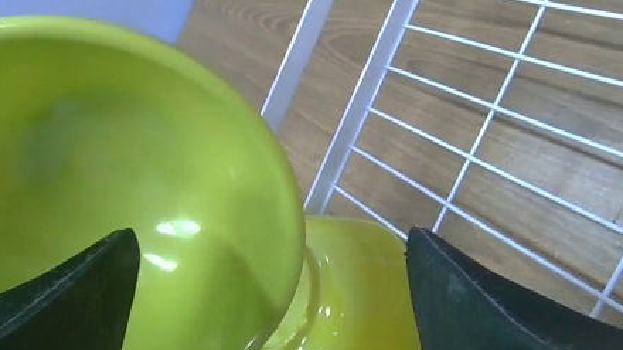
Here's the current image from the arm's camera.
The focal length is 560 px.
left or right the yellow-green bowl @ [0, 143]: left
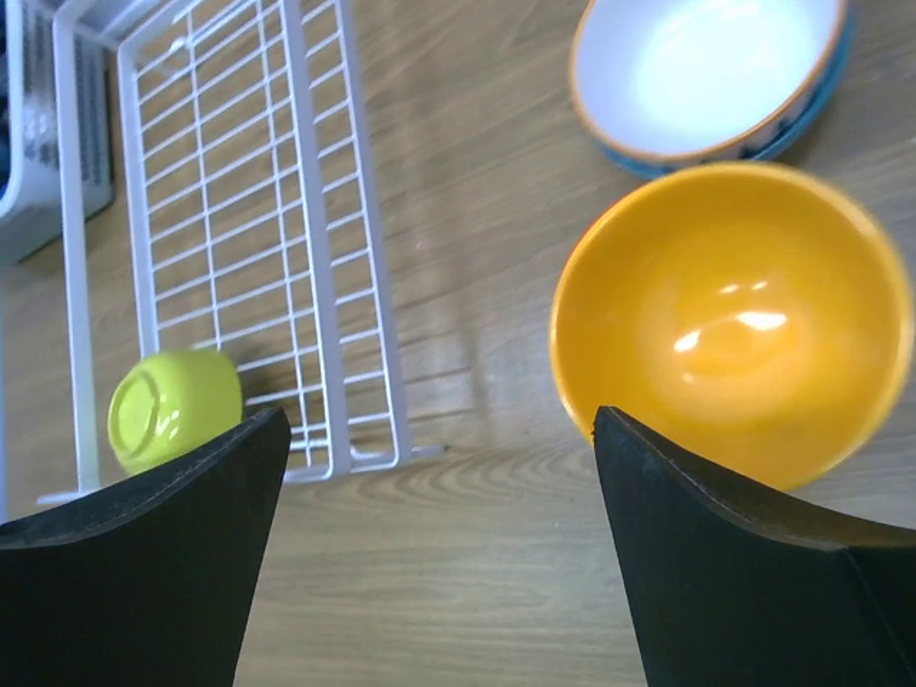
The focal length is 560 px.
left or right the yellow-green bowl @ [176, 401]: left
